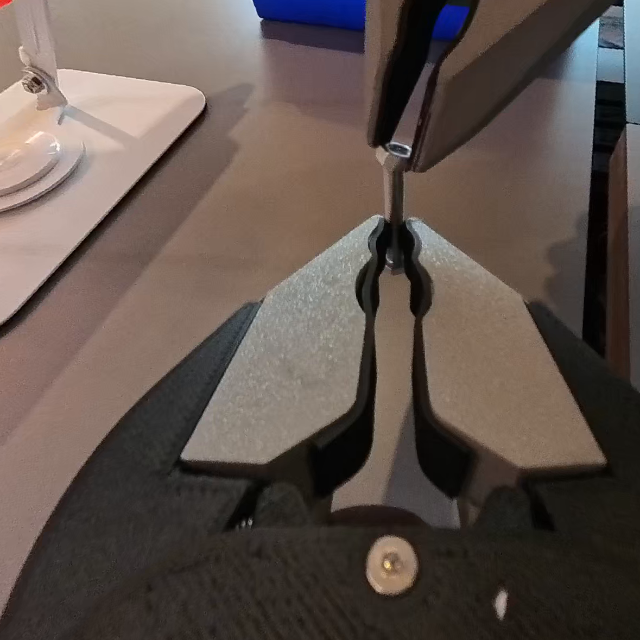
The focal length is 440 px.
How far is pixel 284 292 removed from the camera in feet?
0.332

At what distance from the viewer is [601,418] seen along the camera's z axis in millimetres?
66

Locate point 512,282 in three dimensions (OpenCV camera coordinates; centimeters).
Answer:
(9.8, -2.0, 20.5)

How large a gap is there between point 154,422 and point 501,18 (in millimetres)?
99

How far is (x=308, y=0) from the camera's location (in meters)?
0.347

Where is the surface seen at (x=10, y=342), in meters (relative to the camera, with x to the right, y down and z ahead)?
(-0.143, 0.006, 0.244)

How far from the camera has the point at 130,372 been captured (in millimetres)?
223

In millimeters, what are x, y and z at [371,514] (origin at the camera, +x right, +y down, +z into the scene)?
(22, 69, 171)

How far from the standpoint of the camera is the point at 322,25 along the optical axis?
366mm

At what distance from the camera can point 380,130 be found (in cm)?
10.8

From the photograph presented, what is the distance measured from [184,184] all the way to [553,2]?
249mm

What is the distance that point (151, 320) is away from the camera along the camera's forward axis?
0.235 metres

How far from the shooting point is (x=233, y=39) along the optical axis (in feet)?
1.230

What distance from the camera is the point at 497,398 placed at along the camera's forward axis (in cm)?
7.2
